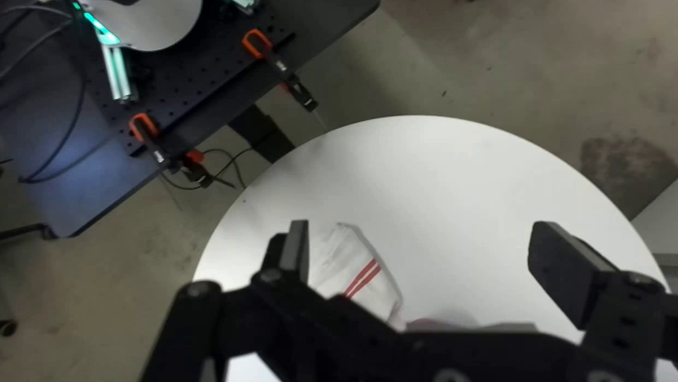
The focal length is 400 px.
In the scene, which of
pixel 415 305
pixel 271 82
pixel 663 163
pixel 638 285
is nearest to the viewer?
pixel 638 285

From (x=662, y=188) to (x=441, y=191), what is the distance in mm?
1107

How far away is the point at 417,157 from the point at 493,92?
2.846ft

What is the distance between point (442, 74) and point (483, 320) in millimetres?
1041

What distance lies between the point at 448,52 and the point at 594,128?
1.922ft

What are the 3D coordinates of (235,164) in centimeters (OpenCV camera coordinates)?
(-37.4, -9.7, 144.9)

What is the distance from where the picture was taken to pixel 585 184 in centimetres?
73.1

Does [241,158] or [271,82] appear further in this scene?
[241,158]

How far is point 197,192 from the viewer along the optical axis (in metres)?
1.505

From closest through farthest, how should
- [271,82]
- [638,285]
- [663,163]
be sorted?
[638,285]
[271,82]
[663,163]

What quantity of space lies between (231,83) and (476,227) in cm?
49.8

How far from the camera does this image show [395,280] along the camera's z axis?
753 millimetres

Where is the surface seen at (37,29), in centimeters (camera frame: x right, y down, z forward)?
(-44.9, -24.0, 60.2)

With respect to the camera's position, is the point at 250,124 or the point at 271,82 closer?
the point at 271,82

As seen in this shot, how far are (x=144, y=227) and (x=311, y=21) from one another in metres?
1.232

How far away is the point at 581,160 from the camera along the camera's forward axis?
1.421 m

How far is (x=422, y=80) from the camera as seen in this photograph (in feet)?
4.966

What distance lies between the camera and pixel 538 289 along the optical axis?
0.719 meters

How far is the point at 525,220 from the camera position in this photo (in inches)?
29.02

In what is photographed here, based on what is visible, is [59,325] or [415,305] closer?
[415,305]

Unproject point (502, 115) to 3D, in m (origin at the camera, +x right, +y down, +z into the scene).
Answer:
(0.597, -0.274, 1.463)

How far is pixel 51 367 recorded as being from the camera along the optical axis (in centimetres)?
148.4

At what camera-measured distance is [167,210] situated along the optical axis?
1.510 meters
